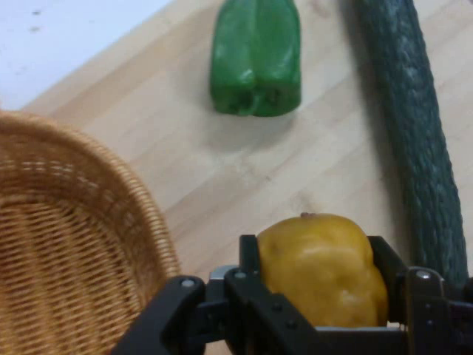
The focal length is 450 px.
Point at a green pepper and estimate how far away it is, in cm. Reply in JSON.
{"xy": [255, 55], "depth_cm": 28.5}
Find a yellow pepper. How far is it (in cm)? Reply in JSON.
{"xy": [321, 266], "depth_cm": 14.6}
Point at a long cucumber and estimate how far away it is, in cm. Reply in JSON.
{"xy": [417, 141], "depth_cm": 30.9}
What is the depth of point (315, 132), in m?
0.34
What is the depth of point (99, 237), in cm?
32.6
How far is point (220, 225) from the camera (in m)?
0.33
